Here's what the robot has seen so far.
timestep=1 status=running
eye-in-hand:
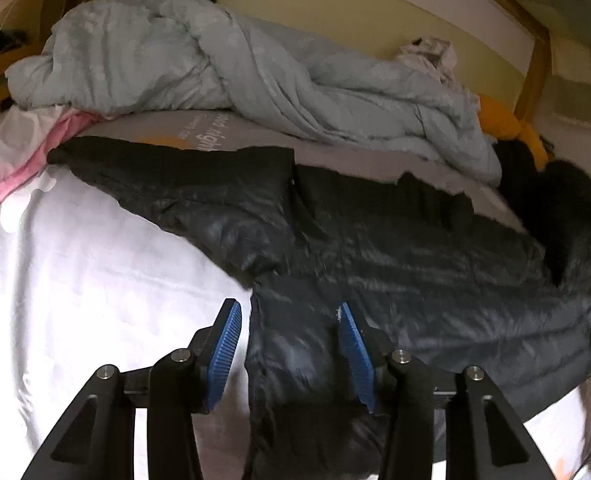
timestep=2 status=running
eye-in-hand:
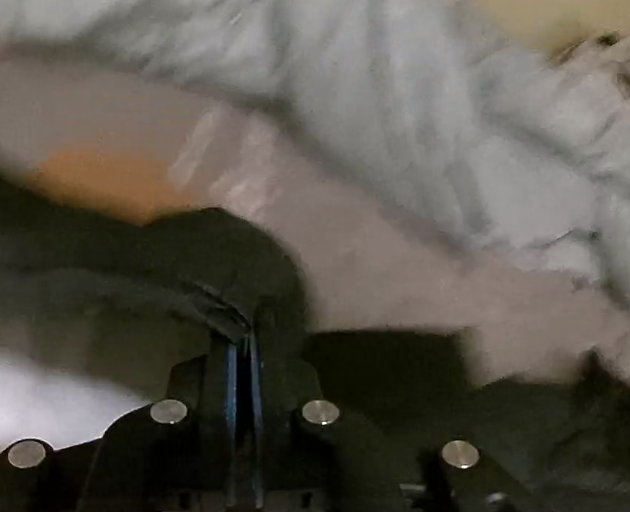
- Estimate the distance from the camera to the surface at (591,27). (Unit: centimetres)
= 77.6
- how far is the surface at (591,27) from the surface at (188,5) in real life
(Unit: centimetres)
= 89.1
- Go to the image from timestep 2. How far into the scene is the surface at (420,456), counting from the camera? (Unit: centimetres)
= 7.8
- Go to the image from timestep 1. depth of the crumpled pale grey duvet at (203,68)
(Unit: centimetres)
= 48.5
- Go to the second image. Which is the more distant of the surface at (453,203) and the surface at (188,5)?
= surface at (453,203)
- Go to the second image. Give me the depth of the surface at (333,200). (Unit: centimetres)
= 42.8
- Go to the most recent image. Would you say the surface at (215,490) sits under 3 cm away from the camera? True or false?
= False
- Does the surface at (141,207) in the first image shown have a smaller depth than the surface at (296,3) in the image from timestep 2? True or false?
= True
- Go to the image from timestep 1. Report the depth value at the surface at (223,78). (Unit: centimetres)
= 49.2
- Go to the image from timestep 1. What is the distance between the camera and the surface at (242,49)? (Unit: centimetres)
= 44.7
